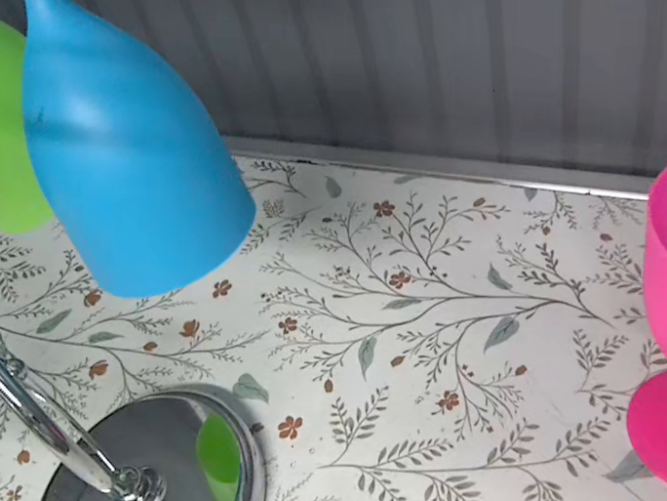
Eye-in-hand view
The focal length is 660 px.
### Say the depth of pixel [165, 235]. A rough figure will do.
29 cm.

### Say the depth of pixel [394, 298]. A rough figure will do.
49 cm.

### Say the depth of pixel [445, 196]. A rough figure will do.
54 cm.

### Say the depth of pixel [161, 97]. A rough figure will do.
28 cm.

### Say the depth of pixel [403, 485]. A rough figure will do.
39 cm.

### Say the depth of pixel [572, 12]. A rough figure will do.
46 cm.

